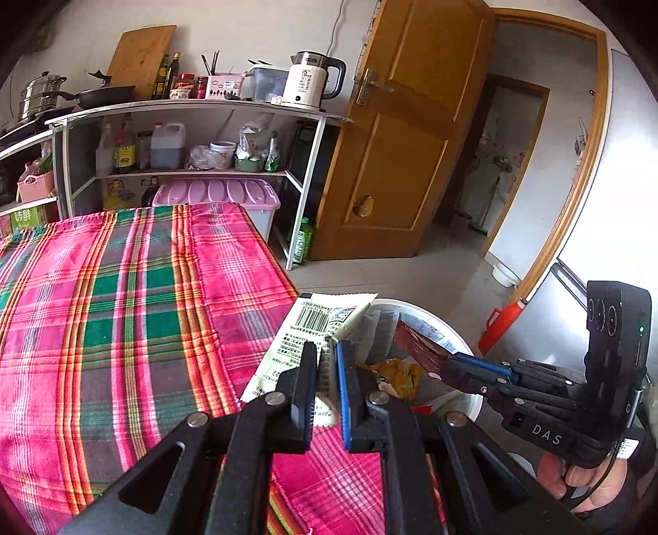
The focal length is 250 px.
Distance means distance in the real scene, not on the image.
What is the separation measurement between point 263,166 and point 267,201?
247mm

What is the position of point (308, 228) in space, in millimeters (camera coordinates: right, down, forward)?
(-78, -255, 1166)

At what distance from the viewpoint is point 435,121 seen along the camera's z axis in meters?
1.04

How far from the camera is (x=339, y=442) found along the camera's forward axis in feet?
0.56

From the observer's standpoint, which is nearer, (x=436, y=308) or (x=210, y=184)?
(x=210, y=184)

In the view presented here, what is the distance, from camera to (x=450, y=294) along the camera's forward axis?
1.47 m

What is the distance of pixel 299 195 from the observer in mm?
1095

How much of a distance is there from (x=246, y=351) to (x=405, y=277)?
1368mm

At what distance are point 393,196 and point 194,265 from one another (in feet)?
3.93

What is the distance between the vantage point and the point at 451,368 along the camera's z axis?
0.16 metres

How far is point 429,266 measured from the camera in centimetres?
169.3

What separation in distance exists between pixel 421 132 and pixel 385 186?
0.36m

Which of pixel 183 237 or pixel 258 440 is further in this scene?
pixel 183 237

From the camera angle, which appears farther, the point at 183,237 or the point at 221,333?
the point at 183,237

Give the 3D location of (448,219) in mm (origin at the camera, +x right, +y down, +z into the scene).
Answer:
(1494, -778, 2757)

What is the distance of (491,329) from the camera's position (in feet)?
3.33

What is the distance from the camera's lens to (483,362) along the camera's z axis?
0.16 metres
